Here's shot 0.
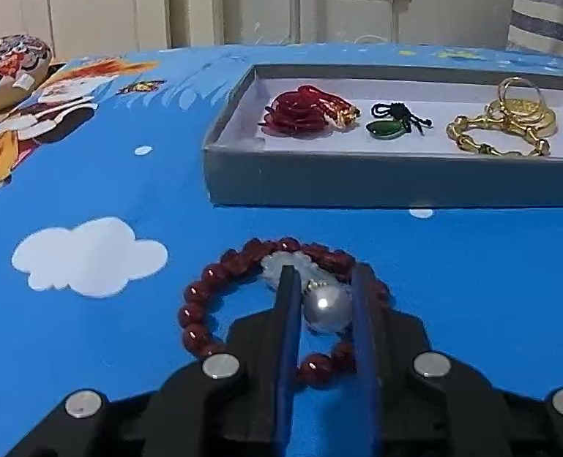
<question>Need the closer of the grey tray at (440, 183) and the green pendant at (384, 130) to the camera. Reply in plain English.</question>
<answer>That would be the grey tray.</answer>
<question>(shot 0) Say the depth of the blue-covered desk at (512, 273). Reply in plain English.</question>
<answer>Somewhere near 0.19 m.</answer>
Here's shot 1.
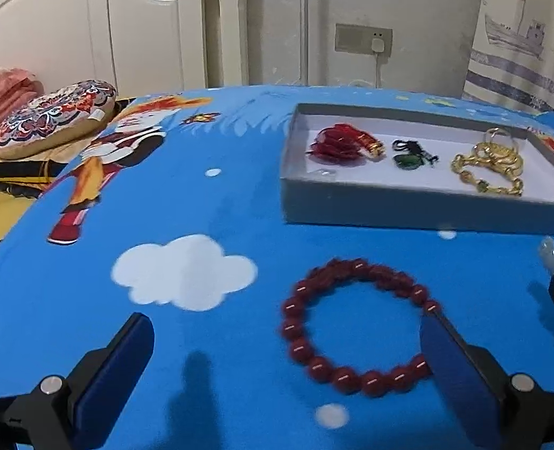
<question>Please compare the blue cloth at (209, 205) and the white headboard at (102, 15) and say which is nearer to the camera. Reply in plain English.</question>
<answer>The blue cloth.</answer>
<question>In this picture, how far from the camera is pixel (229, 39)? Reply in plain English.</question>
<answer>Depth: 0.82 m.</answer>
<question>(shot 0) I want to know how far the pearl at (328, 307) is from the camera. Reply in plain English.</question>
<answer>I'd estimate 0.13 m.</answer>
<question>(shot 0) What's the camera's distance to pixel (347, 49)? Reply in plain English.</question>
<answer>0.51 m, roughly.</answer>
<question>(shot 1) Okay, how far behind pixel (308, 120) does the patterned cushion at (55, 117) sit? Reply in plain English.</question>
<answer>Depth difference is 0.24 m.</answer>
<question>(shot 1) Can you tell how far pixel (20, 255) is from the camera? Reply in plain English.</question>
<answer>The depth is 0.19 m.</answer>
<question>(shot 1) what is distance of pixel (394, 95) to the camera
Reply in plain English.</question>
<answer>It's 0.47 m away.</answer>
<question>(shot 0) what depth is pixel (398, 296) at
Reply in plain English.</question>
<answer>Pixel (398, 296) sits about 0.18 m away.</answer>
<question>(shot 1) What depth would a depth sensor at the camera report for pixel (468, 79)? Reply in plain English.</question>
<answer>That's 0.68 m.</answer>
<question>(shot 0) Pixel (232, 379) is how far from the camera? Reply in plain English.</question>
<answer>About 0.07 m.</answer>
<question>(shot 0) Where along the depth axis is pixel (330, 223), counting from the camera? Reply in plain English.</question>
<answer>Pixel (330, 223) sits about 0.23 m away.</answer>
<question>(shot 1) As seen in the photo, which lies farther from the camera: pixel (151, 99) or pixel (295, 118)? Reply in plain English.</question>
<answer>That's pixel (151, 99).</answer>
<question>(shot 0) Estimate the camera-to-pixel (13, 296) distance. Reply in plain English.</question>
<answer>Close to 0.19 m.</answer>
